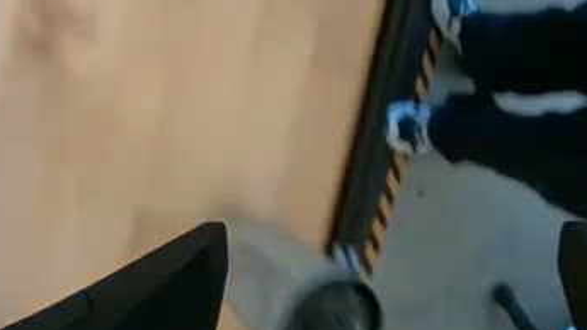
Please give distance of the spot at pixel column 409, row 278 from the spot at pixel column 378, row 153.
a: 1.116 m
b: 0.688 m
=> a
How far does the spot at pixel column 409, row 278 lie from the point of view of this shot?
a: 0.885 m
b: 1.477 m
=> b
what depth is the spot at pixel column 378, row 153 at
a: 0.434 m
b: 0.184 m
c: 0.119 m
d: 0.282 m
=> a
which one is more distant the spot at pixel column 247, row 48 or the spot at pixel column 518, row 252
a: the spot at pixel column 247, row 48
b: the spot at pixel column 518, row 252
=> b
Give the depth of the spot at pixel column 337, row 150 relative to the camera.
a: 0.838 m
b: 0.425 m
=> b
